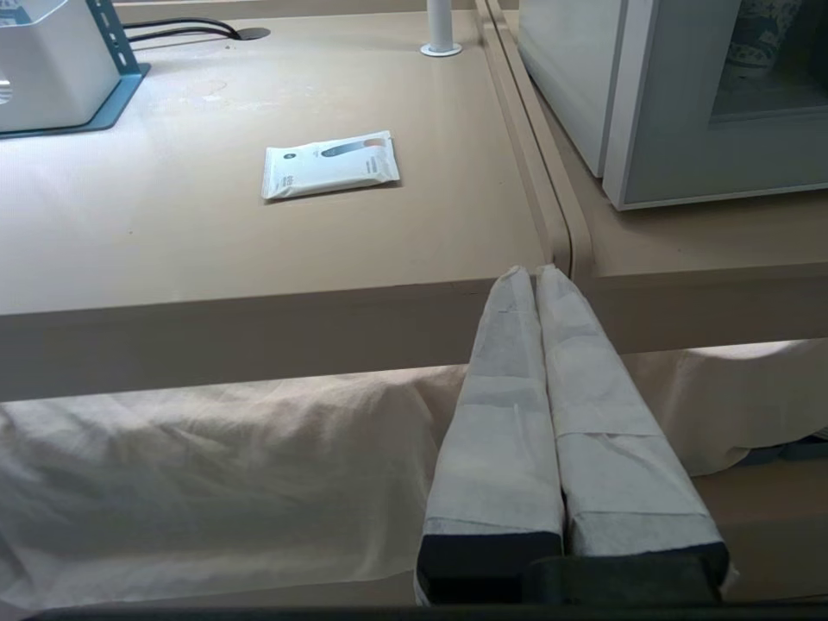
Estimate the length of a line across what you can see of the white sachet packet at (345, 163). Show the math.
Physical size: about 12.4 cm
Endpoints: (264, 175), (394, 156)
Size in pixels = sqrt((394 - 264)^2 + (175 - 156)^2) = 131 px
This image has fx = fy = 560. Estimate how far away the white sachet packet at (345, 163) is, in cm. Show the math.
Depth = focal length * physical size / size in pixels = 560 * 12.4 / 131 = 53.0 cm
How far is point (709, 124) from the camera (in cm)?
42.6
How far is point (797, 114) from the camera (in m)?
0.440
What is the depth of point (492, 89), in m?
0.678
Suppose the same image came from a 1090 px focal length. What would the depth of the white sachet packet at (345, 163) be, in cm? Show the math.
Depth = focal length * physical size / size in pixels = 1090 * 12.4 / 131 = 103.2 cm
